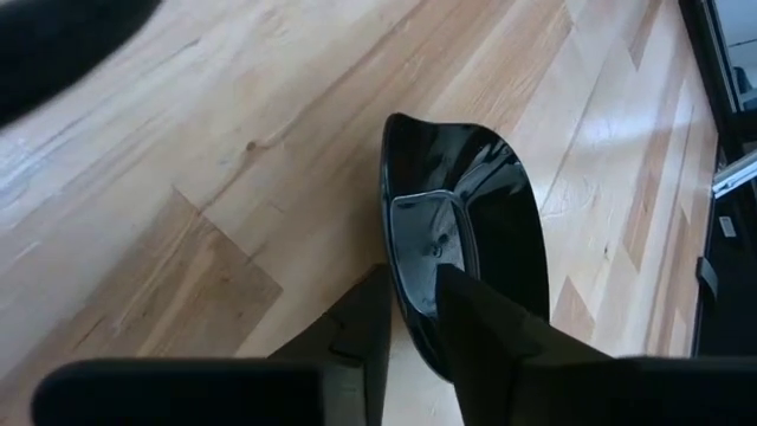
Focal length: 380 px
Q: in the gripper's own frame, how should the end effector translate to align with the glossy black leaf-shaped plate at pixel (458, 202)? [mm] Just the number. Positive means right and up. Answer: +19, +11
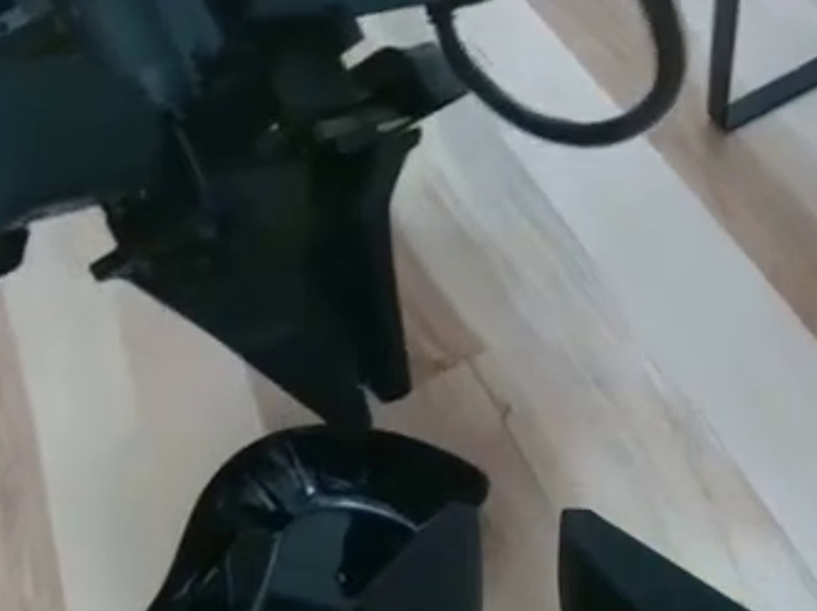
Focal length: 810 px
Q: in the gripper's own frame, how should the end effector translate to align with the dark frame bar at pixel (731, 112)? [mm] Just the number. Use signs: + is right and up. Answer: +95, +51
